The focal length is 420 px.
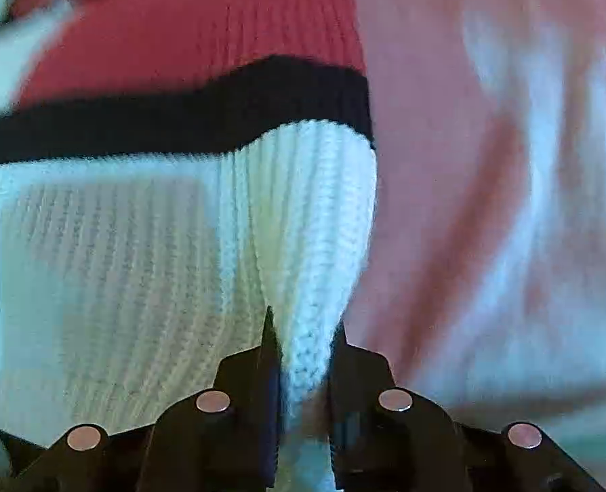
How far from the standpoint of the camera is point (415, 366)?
154 millimetres

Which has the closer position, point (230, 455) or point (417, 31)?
point (230, 455)

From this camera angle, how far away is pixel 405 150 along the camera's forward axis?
19.6cm

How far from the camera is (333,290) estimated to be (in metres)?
0.107

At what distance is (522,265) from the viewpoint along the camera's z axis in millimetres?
158

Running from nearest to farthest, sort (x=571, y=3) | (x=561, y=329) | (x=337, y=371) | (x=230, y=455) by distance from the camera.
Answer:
(x=230, y=455) < (x=337, y=371) < (x=561, y=329) < (x=571, y=3)

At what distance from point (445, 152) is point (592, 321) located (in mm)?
105

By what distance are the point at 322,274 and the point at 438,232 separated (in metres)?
0.085

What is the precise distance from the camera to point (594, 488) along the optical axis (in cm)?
4.8

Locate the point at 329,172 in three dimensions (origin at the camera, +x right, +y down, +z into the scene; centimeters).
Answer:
(0.8, -2.2, 12.3)

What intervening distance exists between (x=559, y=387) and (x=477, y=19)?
0.225 meters

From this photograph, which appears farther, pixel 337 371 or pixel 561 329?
pixel 561 329

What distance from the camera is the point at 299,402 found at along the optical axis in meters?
0.094

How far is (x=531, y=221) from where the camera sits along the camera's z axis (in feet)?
0.539

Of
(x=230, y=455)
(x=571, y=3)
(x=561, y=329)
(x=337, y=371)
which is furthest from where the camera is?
(x=571, y=3)

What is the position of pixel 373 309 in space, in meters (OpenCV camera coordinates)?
(0.029, 0.026, 0.168)

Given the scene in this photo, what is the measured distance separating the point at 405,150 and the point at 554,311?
0.103m

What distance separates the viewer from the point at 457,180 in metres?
0.182

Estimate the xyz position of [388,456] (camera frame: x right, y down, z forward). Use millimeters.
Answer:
(15, 37, 67)

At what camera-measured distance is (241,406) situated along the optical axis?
0.077 meters

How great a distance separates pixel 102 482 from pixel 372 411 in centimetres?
5.1

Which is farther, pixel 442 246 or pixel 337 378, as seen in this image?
pixel 442 246

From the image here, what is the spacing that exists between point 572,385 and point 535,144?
115 millimetres
